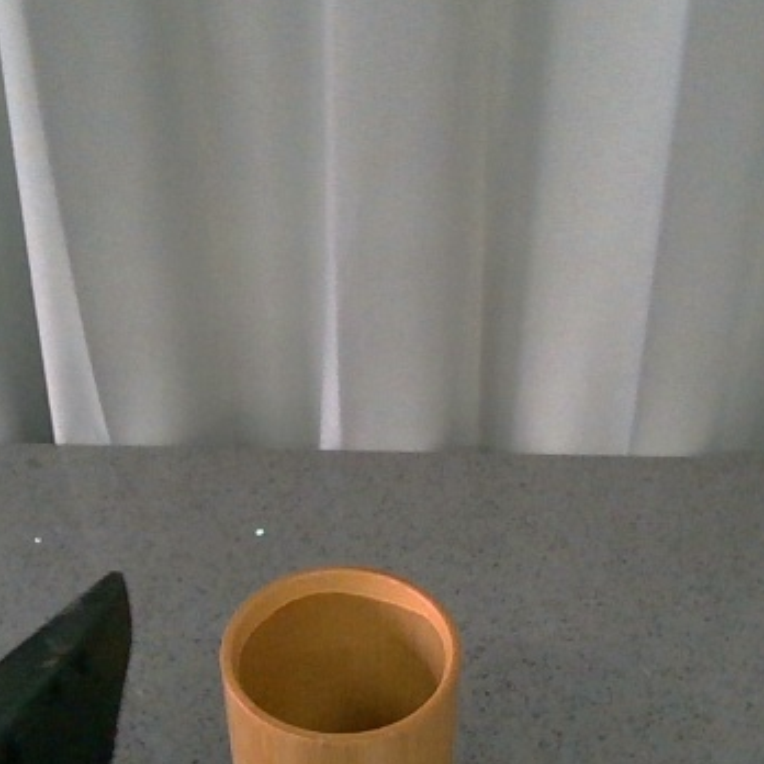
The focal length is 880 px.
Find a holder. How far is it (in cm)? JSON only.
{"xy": [339, 738], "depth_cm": 27.1}
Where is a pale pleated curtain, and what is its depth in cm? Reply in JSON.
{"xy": [396, 150], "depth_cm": 53.6}
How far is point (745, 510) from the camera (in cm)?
58.9
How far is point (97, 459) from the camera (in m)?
0.653
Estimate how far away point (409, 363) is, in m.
0.622
